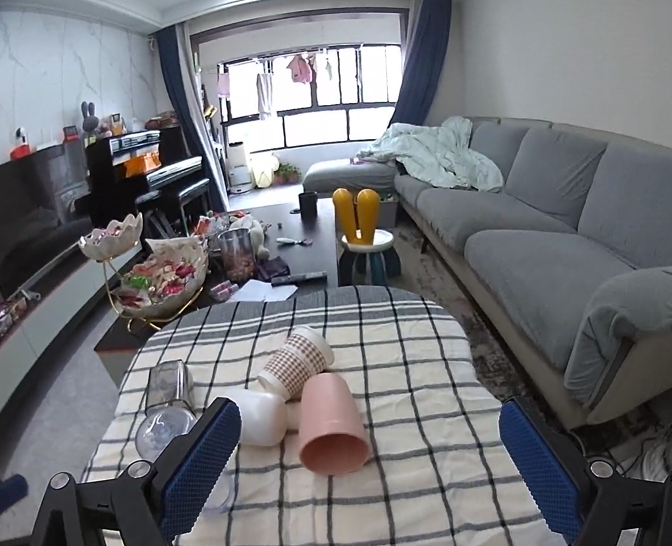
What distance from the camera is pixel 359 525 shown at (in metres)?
0.243

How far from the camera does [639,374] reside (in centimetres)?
42.4

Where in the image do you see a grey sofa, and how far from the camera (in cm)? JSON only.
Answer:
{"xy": [577, 240], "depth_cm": 103.6}

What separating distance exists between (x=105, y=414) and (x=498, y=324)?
151.5 cm

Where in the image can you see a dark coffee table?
(290,257)

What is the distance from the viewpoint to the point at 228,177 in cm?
441.6

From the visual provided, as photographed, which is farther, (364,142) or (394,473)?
(364,142)

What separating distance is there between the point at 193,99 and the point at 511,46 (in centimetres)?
300.2

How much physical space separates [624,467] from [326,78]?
472.2 cm

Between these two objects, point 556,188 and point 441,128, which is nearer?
point 556,188

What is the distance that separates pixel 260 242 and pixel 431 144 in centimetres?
181.2

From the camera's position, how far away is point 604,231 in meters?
0.976

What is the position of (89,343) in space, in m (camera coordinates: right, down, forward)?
(-1.397, 0.338, 1.420)

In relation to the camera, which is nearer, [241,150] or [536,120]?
[536,120]

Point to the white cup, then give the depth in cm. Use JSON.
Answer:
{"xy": [261, 415], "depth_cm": 32.1}

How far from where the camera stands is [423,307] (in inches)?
22.21

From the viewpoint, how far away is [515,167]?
1681 mm

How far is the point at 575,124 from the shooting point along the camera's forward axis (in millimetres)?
1399

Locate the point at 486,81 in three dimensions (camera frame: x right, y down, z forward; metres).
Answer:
(1.298, -1.803, 2.395)

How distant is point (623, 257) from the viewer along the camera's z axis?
859 mm

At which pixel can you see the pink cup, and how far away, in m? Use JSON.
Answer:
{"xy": [330, 429], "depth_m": 0.280}
